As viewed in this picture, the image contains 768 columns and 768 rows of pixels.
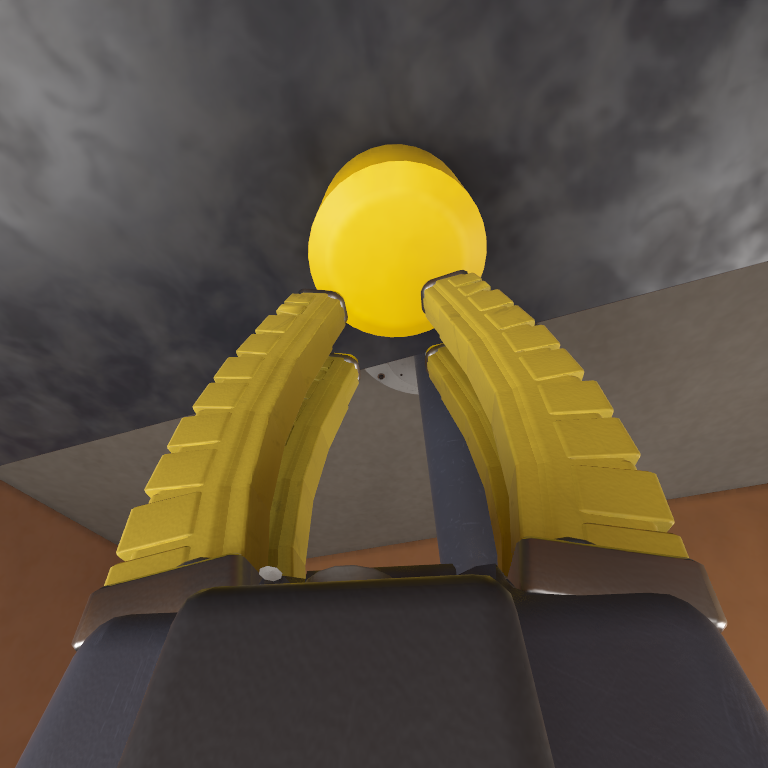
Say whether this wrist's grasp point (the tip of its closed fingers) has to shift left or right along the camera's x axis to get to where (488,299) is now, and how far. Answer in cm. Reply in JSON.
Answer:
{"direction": "right", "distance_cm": 3.1}

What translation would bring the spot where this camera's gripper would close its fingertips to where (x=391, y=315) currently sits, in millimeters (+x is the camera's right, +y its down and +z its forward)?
(3, -21, 63)

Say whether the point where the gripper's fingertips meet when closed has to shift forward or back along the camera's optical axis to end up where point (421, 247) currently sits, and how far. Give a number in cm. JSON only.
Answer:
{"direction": "forward", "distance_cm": 3.6}

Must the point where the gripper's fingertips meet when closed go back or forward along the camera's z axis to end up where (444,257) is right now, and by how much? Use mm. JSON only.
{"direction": "forward", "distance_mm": 40}

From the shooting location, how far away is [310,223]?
0.23 metres

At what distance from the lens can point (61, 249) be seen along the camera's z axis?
0.24 meters

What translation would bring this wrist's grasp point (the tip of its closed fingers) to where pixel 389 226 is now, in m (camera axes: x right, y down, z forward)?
(0.001, -0.058, 0.030)

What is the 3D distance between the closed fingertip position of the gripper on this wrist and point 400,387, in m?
1.12

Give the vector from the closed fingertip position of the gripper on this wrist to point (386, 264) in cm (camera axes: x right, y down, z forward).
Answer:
(0.0, -4.3, 4.1)

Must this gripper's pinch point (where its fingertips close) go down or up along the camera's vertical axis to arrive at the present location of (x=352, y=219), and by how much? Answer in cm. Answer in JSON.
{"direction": "up", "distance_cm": 6.1}

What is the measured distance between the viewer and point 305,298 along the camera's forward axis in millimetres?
130

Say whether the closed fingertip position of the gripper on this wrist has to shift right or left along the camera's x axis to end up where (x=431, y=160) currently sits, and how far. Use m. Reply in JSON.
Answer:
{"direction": "right", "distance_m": 0.022}

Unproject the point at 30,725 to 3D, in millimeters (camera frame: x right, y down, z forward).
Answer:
(-1539, 1487, 1564)

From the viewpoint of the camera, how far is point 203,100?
19.2 cm

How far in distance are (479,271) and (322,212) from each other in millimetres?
88

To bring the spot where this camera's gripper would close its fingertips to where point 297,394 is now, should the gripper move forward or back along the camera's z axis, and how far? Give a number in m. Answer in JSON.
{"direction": "back", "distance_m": 0.040}

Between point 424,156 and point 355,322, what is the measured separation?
0.09 metres

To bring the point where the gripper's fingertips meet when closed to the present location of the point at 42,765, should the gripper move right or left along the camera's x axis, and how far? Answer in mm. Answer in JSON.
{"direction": "left", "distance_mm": 41}

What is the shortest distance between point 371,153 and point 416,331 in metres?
0.10

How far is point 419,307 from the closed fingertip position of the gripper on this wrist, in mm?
67
